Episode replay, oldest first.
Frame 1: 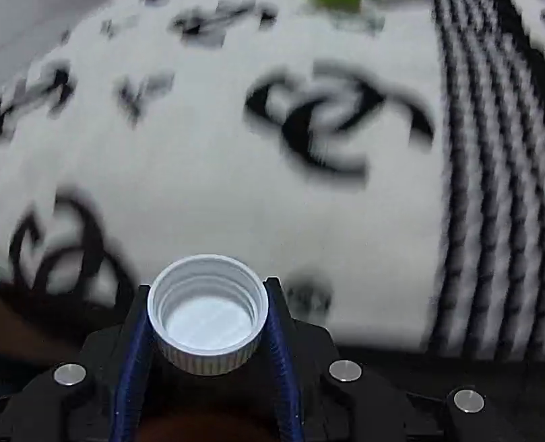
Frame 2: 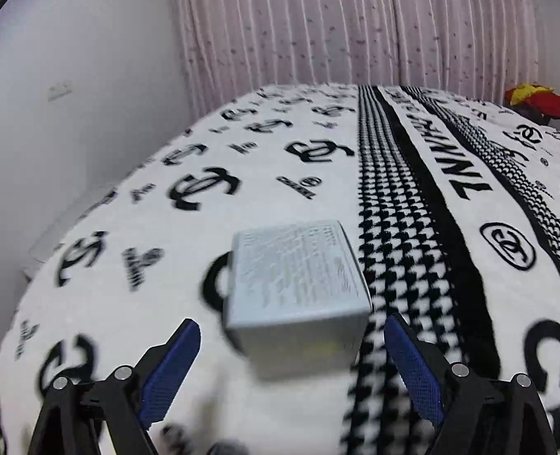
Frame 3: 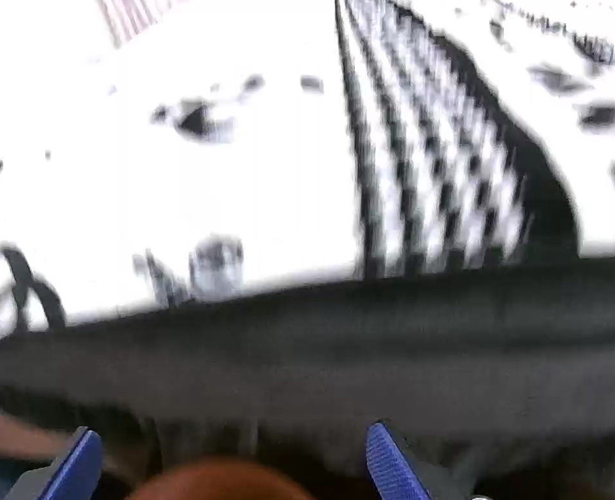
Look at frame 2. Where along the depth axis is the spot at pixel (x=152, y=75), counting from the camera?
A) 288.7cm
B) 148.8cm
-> B)
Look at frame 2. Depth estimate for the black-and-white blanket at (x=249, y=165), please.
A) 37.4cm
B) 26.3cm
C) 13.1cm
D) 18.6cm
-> A)
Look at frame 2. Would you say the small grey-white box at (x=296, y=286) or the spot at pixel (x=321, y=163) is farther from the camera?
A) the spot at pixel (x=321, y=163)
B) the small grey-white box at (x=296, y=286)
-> A)
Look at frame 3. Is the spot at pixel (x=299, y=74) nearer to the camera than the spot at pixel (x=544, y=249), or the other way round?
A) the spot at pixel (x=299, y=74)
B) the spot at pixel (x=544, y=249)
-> B)
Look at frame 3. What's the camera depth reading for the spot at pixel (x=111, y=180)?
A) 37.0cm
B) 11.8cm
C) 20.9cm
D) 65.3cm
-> C)
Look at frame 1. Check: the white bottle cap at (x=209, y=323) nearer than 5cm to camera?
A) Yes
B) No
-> B)
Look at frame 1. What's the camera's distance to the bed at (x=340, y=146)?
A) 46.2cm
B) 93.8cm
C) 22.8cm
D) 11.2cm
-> C)
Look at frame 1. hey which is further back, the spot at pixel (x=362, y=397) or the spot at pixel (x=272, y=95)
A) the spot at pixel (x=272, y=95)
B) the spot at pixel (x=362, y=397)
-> A)
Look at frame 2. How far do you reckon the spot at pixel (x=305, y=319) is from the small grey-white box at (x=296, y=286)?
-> 1.6cm
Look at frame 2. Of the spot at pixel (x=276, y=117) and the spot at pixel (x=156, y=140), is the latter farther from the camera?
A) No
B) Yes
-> B)
